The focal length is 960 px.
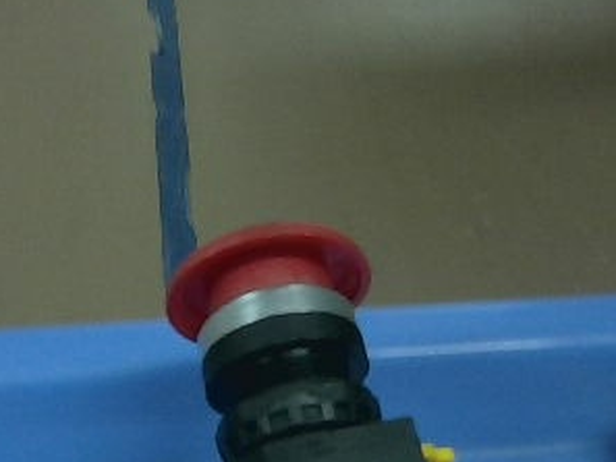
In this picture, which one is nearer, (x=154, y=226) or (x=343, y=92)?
(x=154, y=226)

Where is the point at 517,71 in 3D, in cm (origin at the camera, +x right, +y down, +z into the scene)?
(7.6, -5.8, 35.8)

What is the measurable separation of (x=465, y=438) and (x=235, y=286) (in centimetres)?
9.9

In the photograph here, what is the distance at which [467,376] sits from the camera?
228 mm

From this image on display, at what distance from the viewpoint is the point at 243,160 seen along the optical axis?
31.3cm

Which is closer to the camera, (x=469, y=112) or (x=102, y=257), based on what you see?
(x=102, y=257)

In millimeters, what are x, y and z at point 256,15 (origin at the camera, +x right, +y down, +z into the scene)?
(-20, -81, 365)

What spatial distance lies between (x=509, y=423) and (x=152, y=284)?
0.106 metres

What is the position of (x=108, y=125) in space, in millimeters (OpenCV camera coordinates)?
(-66, -35, 318)

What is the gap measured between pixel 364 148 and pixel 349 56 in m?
0.048

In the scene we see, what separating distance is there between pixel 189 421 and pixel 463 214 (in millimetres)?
124

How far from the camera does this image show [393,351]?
0.720 ft

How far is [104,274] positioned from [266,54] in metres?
0.115

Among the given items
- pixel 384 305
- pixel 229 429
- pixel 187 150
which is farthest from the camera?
pixel 187 150

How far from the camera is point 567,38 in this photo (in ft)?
1.230

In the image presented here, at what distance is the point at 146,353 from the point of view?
0.698 ft

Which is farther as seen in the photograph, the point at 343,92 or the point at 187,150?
the point at 343,92

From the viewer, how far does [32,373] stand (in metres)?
0.206

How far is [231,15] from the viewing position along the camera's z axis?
36.3 cm

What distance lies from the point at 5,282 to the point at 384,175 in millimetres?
124

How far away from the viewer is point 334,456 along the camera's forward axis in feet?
0.474

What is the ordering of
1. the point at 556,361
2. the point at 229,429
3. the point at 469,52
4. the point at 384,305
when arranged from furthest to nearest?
the point at 469,52 → the point at 384,305 → the point at 556,361 → the point at 229,429

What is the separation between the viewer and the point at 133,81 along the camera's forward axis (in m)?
0.334
